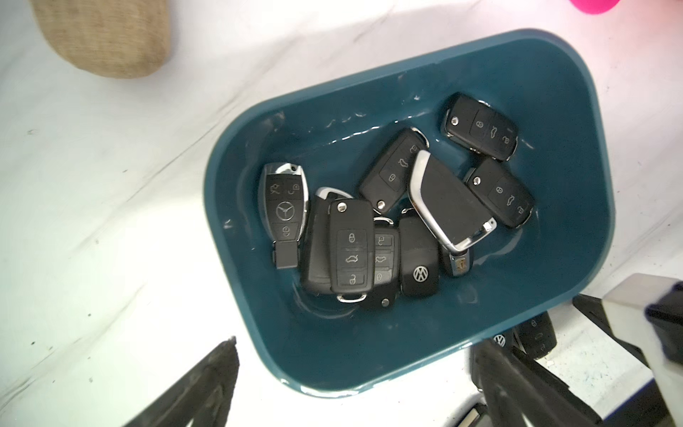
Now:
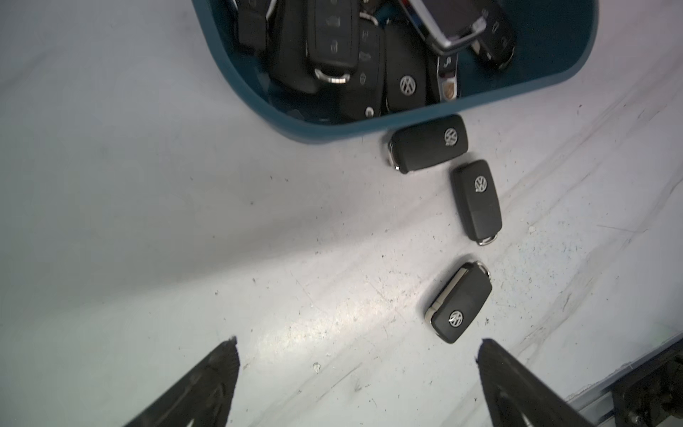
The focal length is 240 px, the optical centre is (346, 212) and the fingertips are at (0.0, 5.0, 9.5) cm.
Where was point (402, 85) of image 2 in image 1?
[416, 274]
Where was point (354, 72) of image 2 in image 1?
[370, 289]
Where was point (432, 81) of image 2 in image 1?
[445, 258]
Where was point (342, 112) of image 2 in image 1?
[361, 305]
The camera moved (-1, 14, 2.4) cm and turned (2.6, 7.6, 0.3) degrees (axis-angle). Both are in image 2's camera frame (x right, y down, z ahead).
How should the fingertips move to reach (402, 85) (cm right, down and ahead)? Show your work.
In image 1: (416, 274)
Lens distortion: small
With the camera's turn undone = (416, 274) rotated by (-2.6, -7.6, -0.3) degrees = (384, 283)
Disparity in y = 283 − 85 = 198 px
Pixels from centre = 283 − 212 = 71 px
Depth = (focal length × move down − pixels from centre × move ahead) ÷ disparity = (240 × 14 − 71 × 2.4) ÷ 198 = (3360 − 170.4) ÷ 198 = 3189.6 ÷ 198 = 16.1 cm
Right of the camera ≈ 3.8 cm
Down from the camera ≈ -8.0 cm
From the fingertips = (right, down, depth) − fingertips = (3.8, -8.0, 16.1) − (0.0, 5.0, 9.5) = (3.8, -13.0, 6.6) cm
Between the fingers? no
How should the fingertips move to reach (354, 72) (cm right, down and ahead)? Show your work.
In image 1: (370, 289)
Lens distortion: small
With the camera's turn undone = (370, 289) rotated by (-2.6, -7.6, -0.3) degrees = (339, 301)
Disparity in y = 301 − 72 = 229 px
Pixels from centre = 301 − 212 = 89 px
Depth = (focal length × move down − pixels from centre × move ahead) ÷ disparity = (240 × 14 − 89 × 2.4) ÷ 229 = (3360 − 213.6) ÷ 229 = 3146.4 ÷ 229 = 13.7 cm
Right of the camera ≈ 0.4 cm
Down from the camera ≈ -7.5 cm
From the fingertips = (right, down, depth) − fingertips = (0.4, -7.5, 13.7) − (0.0, 5.0, 9.5) = (0.4, -12.5, 4.2) cm
Between the fingers? no
